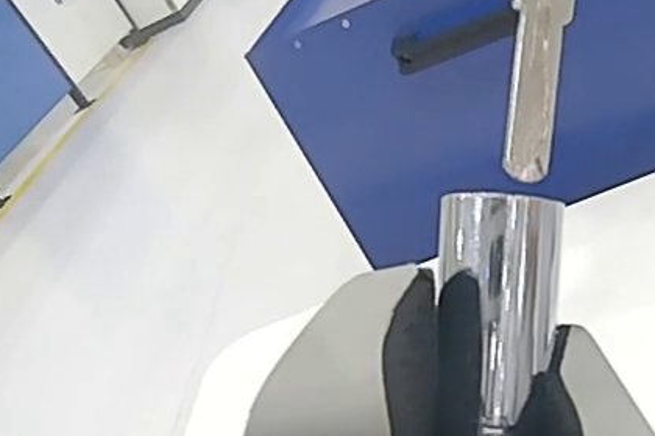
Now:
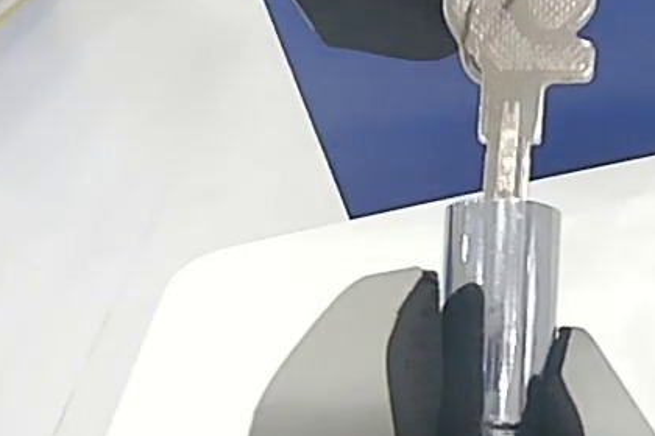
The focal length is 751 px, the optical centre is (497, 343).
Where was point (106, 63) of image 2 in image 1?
[158, 168]
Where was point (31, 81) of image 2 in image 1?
[93, 197]
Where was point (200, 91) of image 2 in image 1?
[245, 179]
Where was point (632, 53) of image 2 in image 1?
[636, 63]
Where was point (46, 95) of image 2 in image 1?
[106, 208]
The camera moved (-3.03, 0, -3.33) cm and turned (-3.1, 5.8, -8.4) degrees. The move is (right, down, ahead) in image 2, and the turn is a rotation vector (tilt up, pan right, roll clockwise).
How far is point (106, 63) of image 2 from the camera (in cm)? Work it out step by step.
Match in image 1: (158, 168)
Lens distortion: too large to triangulate
Depth by eye ≈ 310.0 cm
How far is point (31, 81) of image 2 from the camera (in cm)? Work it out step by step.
Match in image 1: (93, 197)
Lens distortion: too large to triangulate
Depth by eye ≈ 311.5 cm
